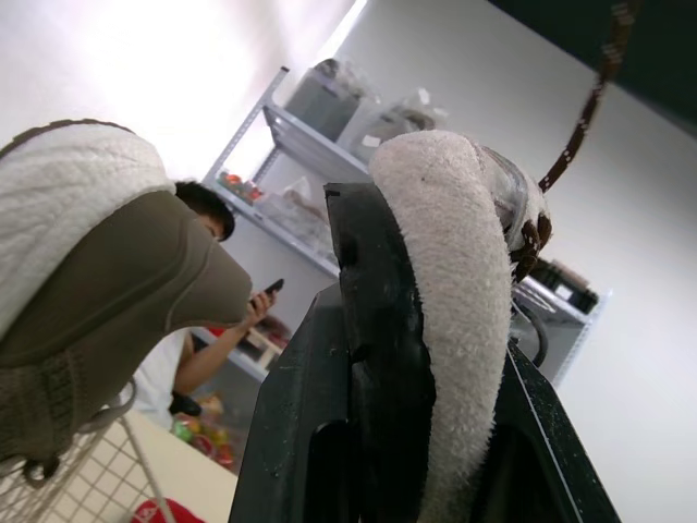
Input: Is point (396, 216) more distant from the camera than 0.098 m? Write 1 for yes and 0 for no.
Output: 0
